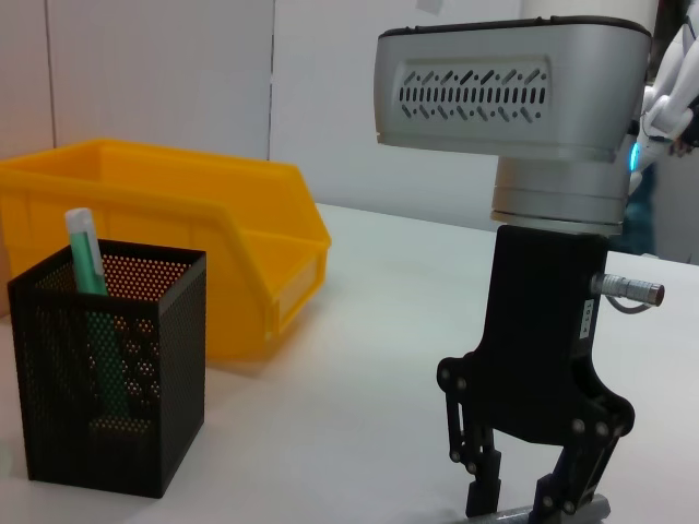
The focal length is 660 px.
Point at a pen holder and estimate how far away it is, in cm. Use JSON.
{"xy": [109, 372], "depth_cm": 31.8}
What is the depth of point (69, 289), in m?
0.36
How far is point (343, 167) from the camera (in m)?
0.91
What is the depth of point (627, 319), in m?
0.61
